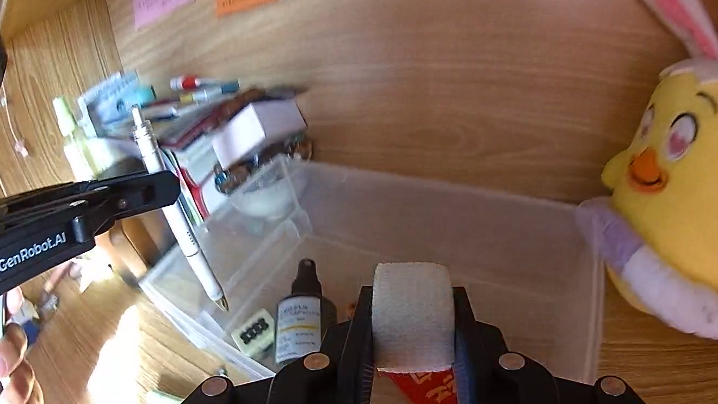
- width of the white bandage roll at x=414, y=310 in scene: 0.024 meters
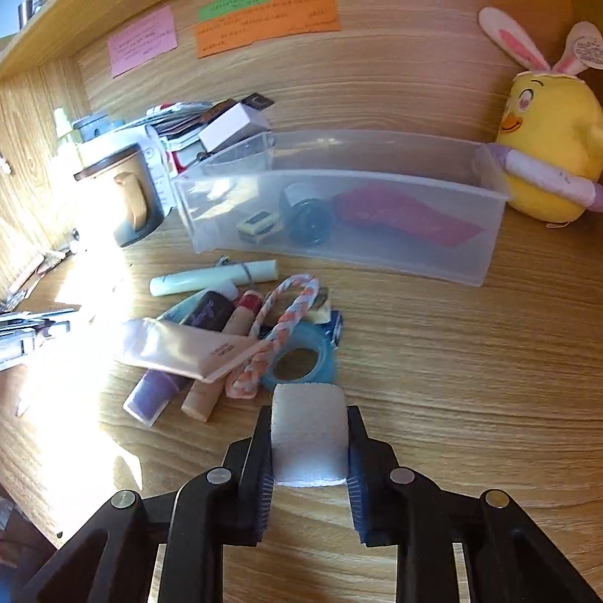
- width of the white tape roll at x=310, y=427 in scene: 0.024 meters
